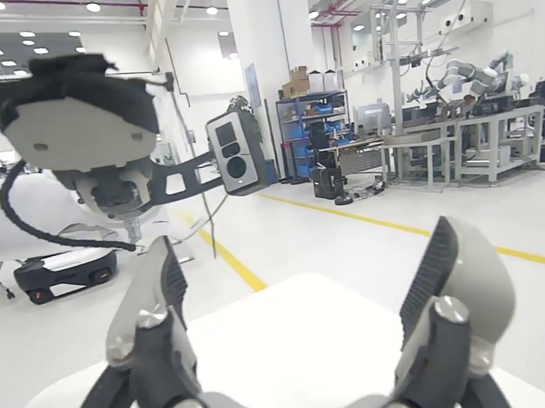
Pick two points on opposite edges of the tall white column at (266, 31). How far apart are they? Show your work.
Real size ≈ 140.2 cm
Edge pixels: (234, 36), (310, 25)
Size in the image = √((310 - 234)² + (36 - 25)²) = 77 px
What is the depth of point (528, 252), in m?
1.906
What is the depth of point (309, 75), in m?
5.164
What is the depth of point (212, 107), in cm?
680.9
